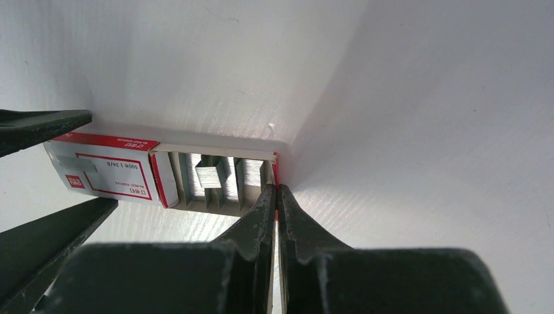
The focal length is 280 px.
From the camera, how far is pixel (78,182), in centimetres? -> Around 17 cm
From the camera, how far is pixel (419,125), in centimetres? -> Around 12 cm
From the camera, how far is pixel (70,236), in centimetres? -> Around 14 cm
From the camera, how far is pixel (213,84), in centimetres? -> Around 13 cm
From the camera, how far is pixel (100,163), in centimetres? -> Around 15 cm
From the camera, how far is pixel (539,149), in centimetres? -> Around 11 cm
